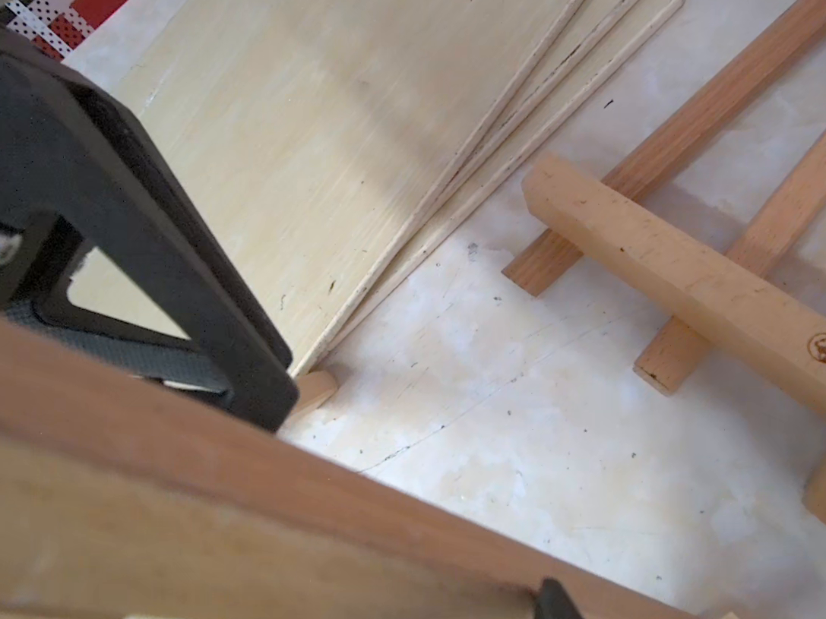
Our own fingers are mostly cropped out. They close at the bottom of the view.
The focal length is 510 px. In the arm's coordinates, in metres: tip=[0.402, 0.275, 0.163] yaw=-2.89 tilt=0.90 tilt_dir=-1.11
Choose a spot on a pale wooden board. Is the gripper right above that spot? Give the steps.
Pale wooden board: pixel (659, 3)
Where the gripper would land: (426, 615)
Gap right in the image ≈ 0.107 m
Gap up in the image ≈ 0.293 m
Image right, in the arm's axes = (cos(yaw), sin(yaw)) = (cos(-2.89), sin(-2.89)) = (-0.969, -0.249)
Image up, in the arm's axes = (-sin(yaw), cos(yaw)) = (0.249, -0.969)
Move = gap right · image right + gap up · image up = 0.107 · (-0.969, -0.249) + 0.293 · (0.249, -0.969) = (-0.031, -0.311) m
New position = tip + move = (0.402, 0.275) + (-0.031, -0.311) = (0.371, -0.036) m
Distance to move = √((-0.031)² + (-0.311)²) = 0.313 m
Lined up (within 0.02 m)? 0.313 ≥ 0.02, so no
